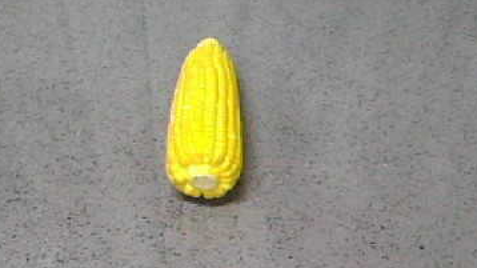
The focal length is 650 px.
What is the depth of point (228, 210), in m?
0.437
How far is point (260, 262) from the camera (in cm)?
40.3
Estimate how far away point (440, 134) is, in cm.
50.2
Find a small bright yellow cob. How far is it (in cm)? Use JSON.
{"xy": [205, 126], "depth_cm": 43.7}
